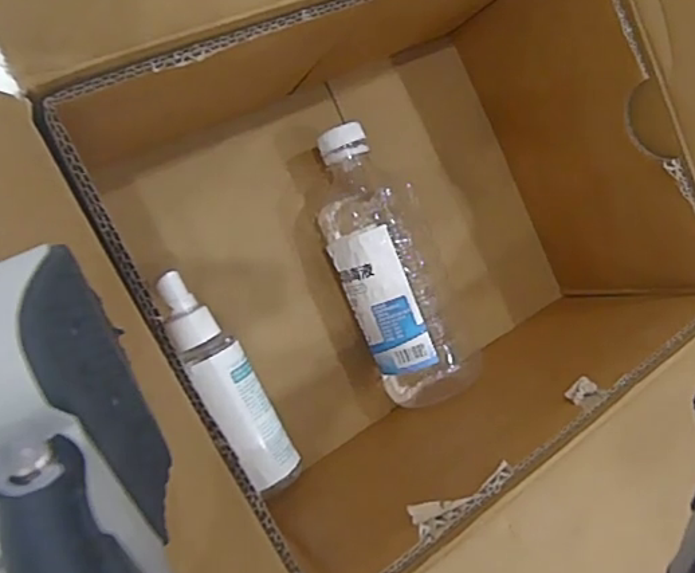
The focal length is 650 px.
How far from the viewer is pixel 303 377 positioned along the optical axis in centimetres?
42.5

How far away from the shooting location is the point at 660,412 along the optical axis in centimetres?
31.8

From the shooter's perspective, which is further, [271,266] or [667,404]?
[271,266]

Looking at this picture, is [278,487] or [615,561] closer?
[615,561]

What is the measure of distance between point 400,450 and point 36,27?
27.6 cm

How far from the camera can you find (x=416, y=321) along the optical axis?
389 mm

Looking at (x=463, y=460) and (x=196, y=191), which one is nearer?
(x=463, y=460)

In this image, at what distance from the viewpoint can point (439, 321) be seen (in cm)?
39.7

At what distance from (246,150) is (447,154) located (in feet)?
0.488

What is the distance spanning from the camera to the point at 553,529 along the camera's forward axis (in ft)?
0.934

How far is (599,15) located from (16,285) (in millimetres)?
352

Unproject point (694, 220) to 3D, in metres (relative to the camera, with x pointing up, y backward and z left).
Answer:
(0.039, -0.362, -0.207)

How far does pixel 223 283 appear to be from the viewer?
41.0 cm

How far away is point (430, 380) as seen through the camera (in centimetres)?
39.8

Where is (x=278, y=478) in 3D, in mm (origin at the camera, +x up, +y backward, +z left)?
(-111, -382, 40)

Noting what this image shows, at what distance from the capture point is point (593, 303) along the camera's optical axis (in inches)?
17.60

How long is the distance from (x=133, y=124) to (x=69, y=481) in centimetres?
26.2
